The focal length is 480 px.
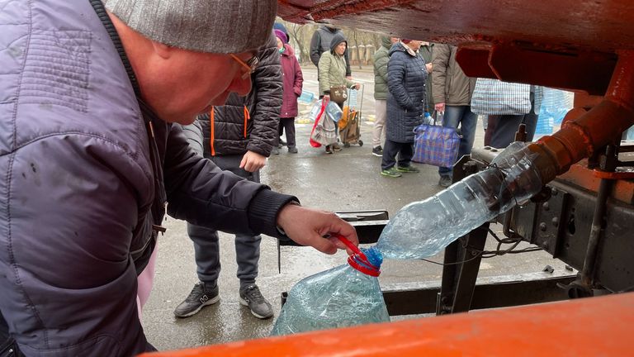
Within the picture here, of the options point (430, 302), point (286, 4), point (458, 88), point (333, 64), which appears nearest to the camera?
point (286, 4)

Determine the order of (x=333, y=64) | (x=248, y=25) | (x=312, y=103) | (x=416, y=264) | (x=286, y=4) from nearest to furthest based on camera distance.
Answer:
(x=248, y=25) → (x=286, y=4) → (x=416, y=264) → (x=333, y=64) → (x=312, y=103)

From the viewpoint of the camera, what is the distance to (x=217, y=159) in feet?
11.1

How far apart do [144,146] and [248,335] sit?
8.05 feet

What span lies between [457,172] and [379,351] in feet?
6.32

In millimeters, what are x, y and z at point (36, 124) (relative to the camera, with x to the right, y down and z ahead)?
(-514, -99, 875)

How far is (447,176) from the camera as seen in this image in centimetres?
656

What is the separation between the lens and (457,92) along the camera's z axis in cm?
639

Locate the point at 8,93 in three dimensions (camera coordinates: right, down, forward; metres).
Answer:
(-0.58, -0.16, 0.90)

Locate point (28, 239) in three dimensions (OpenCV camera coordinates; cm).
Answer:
(-53, 11, 87)

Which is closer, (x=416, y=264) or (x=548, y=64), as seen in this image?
(x=548, y=64)

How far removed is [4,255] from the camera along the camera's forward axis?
0.89m

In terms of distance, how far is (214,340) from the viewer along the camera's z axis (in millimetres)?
3150

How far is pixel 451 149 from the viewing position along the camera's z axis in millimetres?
6043

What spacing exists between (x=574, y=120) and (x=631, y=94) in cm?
19

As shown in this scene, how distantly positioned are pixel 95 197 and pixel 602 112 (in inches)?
64.4

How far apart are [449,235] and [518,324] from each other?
1365mm

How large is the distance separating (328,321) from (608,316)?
3.42 ft

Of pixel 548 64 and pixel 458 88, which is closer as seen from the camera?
pixel 548 64

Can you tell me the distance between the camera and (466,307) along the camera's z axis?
248 centimetres

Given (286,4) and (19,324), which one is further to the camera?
(286,4)

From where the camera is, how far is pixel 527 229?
2.09 metres

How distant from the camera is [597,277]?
177 cm
